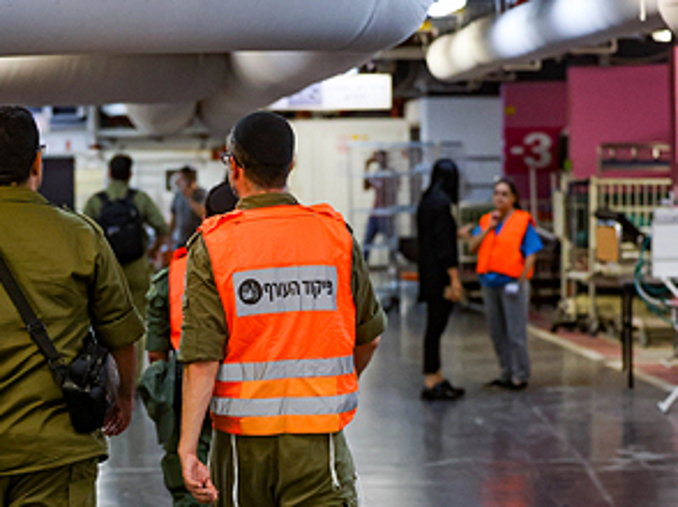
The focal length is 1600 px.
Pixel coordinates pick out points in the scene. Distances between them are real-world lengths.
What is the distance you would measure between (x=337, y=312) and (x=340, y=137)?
2564 cm

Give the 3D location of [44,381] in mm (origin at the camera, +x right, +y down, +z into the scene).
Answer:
(-688, 298, 3712)

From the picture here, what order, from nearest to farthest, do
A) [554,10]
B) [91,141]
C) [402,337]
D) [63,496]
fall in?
[63,496], [554,10], [402,337], [91,141]

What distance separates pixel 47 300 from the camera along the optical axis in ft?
12.3

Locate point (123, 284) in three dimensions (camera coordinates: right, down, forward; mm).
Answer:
(-532, 76, 3940)

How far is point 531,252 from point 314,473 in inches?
339

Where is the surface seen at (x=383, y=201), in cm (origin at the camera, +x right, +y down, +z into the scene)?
(64, -74, 2323)

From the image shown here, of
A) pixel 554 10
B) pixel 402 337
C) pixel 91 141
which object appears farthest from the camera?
pixel 91 141

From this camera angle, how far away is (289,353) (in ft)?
12.8

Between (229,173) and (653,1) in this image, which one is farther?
(653,1)

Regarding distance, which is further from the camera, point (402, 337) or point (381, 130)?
point (381, 130)

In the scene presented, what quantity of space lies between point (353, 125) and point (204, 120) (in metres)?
15.2

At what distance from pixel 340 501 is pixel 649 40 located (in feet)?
60.2

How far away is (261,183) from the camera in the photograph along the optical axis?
4037 millimetres

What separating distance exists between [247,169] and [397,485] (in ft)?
14.9

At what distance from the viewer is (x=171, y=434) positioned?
184 inches

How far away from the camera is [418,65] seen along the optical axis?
26098 millimetres

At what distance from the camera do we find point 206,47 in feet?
26.7

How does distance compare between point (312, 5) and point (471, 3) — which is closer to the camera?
point (312, 5)

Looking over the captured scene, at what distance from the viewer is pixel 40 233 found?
12.4 feet

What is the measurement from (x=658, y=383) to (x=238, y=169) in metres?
9.24

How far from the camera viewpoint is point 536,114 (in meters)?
24.9

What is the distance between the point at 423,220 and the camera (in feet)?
40.8
